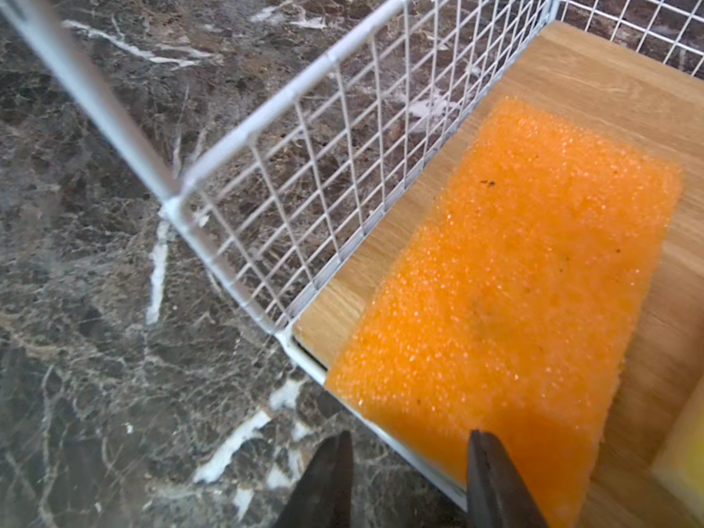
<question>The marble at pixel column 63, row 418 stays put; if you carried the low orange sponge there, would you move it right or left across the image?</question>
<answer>left</answer>
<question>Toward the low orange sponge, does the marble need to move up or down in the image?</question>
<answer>up</answer>
